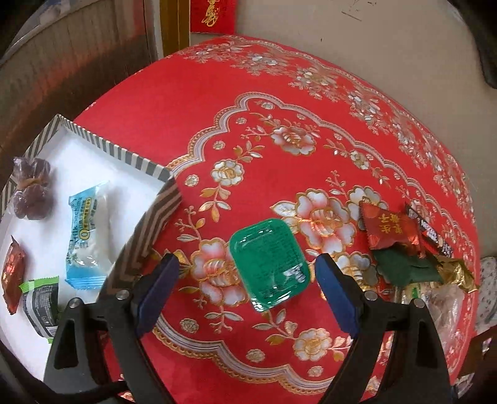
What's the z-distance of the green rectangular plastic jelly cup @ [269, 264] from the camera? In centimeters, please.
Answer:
Estimated at 11.1 cm.
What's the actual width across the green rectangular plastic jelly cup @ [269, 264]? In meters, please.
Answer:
Looks like 0.042 m.
